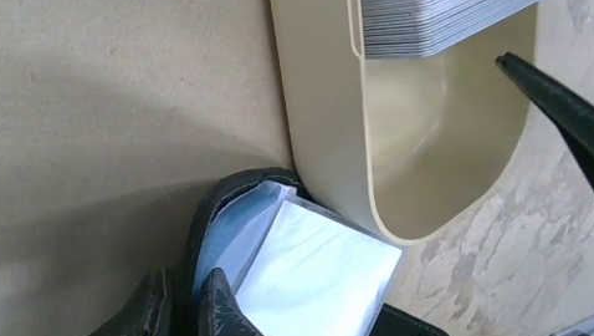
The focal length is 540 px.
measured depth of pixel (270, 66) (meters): 0.193
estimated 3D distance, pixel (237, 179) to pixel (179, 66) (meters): 0.041
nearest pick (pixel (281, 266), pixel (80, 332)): pixel (80, 332)
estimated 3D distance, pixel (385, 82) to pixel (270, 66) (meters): 0.059
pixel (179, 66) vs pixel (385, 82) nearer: pixel (179, 66)
